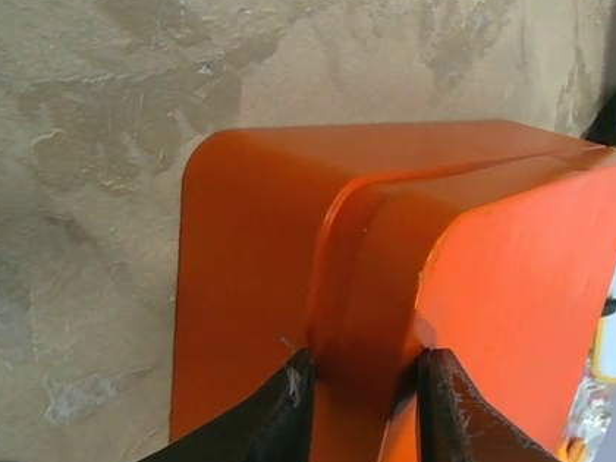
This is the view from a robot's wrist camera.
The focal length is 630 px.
depth to the point at (468, 263) ... 14.1 cm
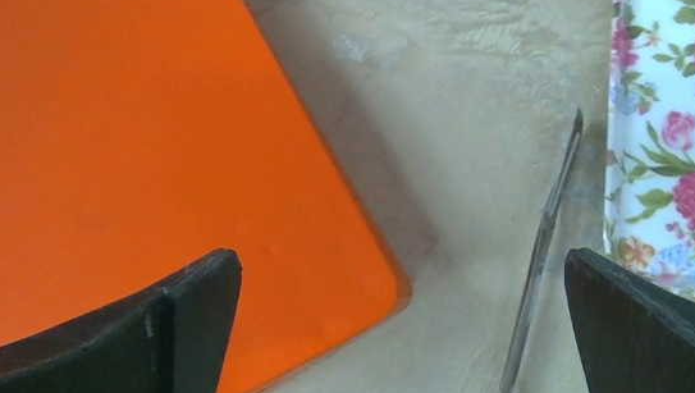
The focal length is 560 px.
depth to the point at (658, 135) ... 25.6 cm
